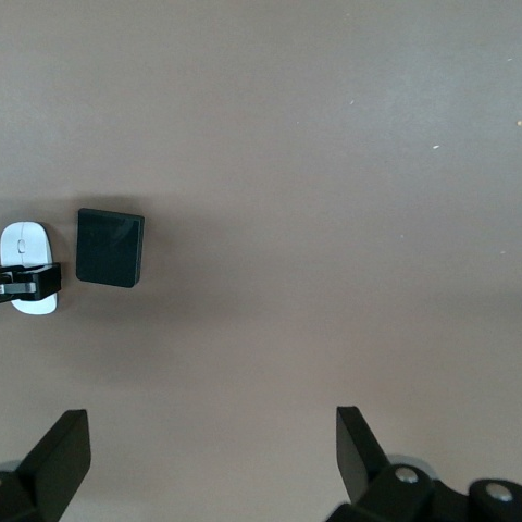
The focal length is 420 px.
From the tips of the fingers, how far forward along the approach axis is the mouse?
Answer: 0.32m ahead.
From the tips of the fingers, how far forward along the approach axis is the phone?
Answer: 0.31m ahead.
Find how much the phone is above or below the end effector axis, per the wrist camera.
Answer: That's 0.04m up, gripper frame.
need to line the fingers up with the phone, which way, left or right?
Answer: The answer is left.
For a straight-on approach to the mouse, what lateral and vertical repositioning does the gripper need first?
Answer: Approximately 0.23m to the left and 0.05m up.
